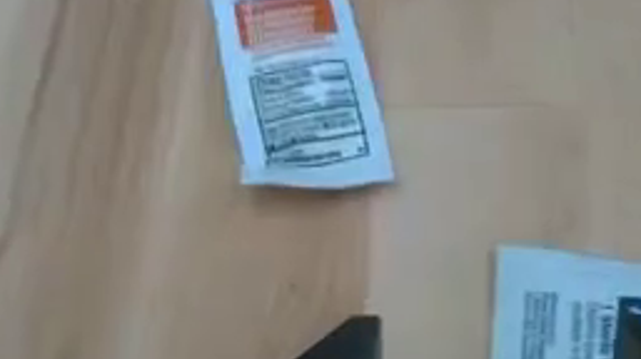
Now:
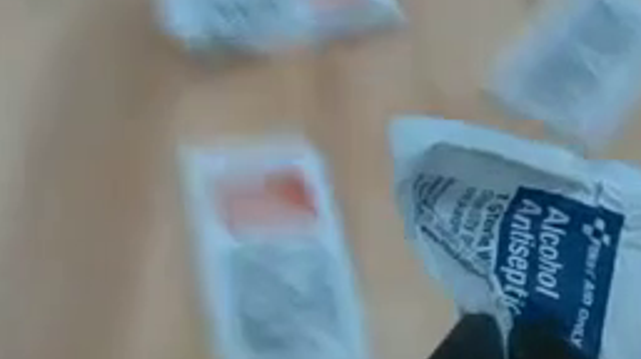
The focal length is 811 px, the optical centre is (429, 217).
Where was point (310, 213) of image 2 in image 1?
[333, 30]
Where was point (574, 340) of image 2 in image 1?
moved
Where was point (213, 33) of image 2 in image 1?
out of view
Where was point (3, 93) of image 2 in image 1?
out of view
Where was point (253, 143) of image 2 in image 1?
out of view
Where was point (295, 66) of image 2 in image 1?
out of view
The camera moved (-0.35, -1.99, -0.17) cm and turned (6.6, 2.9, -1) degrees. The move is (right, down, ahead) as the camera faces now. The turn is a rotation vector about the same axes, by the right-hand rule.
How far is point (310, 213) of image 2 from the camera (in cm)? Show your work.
Match in image 1: (333, 30)
Lens distortion: small
Without the rotation = (333, 30) rotated by (-6.6, -2.9, 1) degrees = (296, 123)
Shift in y = 123 - 213 = -90 px
Pixels from centre = 123 - 217 = -94 px
Depth = (focal length * move down - pixels from centre * move ahead) / shift = (811 * (-1.99) - (-94) * (-0.17)) / (-90) = (-1613.89 - 15.98) / (-90) = -1629.87 / (-90) = 18.1 cm
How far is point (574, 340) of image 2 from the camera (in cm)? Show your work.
Match in image 1: it moved, so can't triangulate
Depth ≈ 11.2 cm
